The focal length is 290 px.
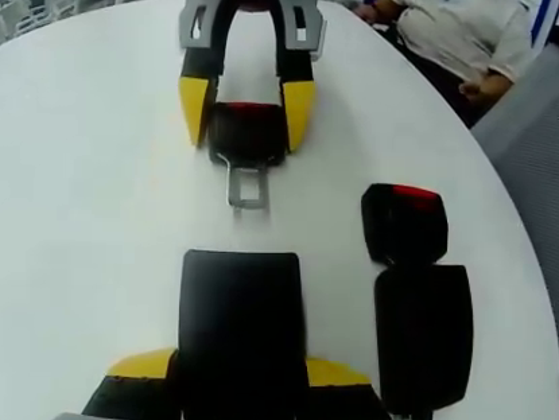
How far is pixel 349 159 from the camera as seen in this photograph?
8.48 inches

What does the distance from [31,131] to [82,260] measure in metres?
0.176

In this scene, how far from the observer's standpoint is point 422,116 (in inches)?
11.05

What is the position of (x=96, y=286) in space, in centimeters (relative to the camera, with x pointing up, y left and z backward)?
(-4.2, 10.0, -13.0)

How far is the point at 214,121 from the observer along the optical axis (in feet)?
0.613

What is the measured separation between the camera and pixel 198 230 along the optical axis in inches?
6.34

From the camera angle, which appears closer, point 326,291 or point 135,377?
point 135,377

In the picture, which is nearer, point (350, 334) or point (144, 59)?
point (350, 334)

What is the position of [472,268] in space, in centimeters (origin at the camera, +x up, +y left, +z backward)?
(-4.0, -14.6, -17.6)

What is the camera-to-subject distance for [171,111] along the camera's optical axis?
0.223m

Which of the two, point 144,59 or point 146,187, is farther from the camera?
point 144,59

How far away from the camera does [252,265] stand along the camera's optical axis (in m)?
0.122

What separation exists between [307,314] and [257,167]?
0.099m

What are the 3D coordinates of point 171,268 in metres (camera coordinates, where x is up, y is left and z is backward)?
(-0.032, 0.058, -0.145)

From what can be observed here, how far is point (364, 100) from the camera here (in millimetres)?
275

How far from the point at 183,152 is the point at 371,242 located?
0.460ft

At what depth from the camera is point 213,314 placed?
0.346 ft

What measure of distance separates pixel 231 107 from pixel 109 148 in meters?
0.100

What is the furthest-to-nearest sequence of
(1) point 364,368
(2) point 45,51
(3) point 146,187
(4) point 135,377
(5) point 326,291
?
(2) point 45,51 > (3) point 146,187 > (5) point 326,291 > (1) point 364,368 > (4) point 135,377

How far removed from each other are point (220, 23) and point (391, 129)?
0.175 meters

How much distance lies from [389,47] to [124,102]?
42.1 cm

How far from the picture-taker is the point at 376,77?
1.038 ft

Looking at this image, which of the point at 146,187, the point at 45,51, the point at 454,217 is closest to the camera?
the point at 146,187
